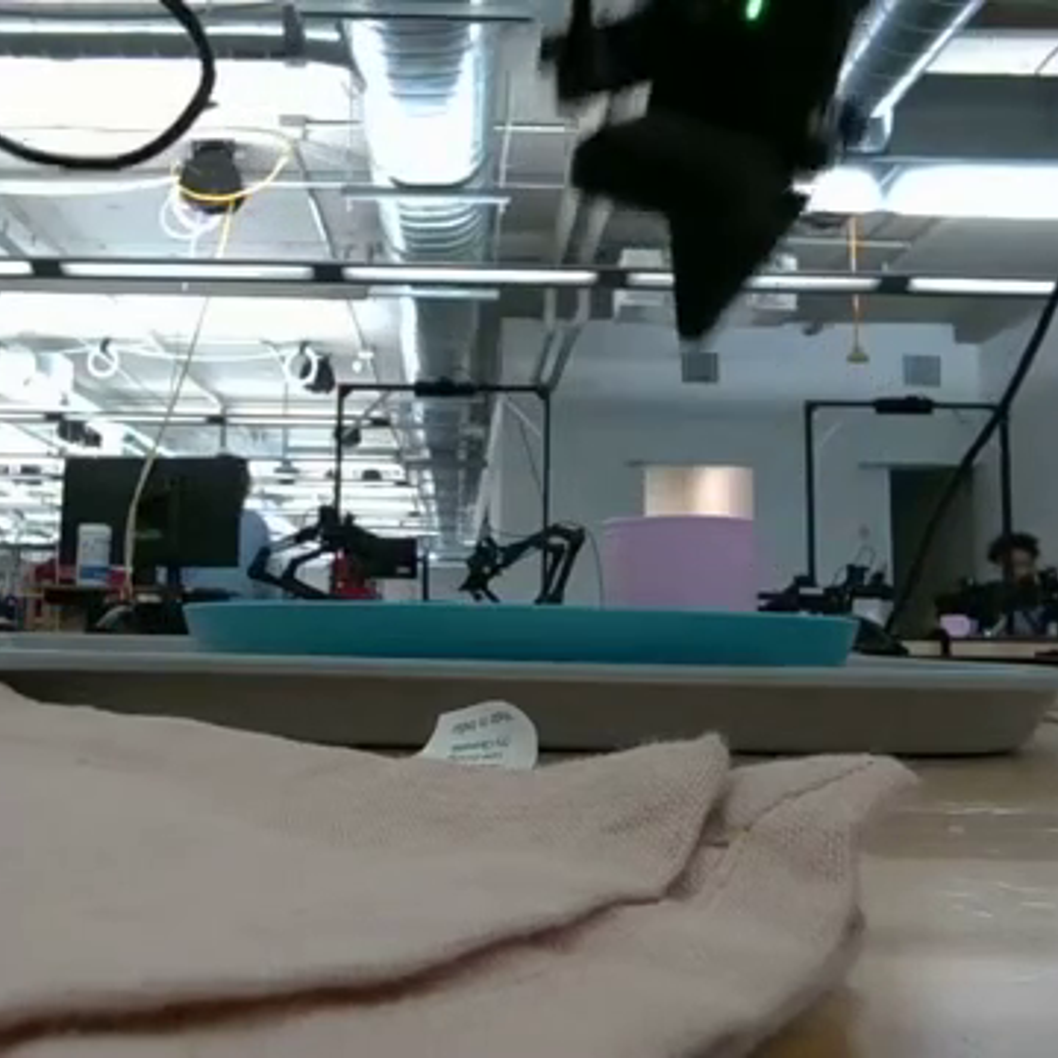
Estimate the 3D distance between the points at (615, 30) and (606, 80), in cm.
2.3
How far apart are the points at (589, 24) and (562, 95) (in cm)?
3.8
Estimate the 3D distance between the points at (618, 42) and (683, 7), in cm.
2.5
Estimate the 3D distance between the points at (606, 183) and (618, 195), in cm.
0.6
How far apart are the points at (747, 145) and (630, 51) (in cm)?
8.4
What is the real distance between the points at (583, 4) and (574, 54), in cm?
1.7
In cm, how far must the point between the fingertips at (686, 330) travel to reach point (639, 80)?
10.8
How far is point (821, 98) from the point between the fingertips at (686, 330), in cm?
10.8
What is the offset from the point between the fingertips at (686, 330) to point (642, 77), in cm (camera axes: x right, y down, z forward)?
-3.2, -8.5, -6.0
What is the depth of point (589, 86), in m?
0.381
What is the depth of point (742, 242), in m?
0.380
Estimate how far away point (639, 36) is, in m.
0.353
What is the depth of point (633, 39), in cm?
35.7
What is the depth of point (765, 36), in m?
0.336
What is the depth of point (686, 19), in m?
0.348
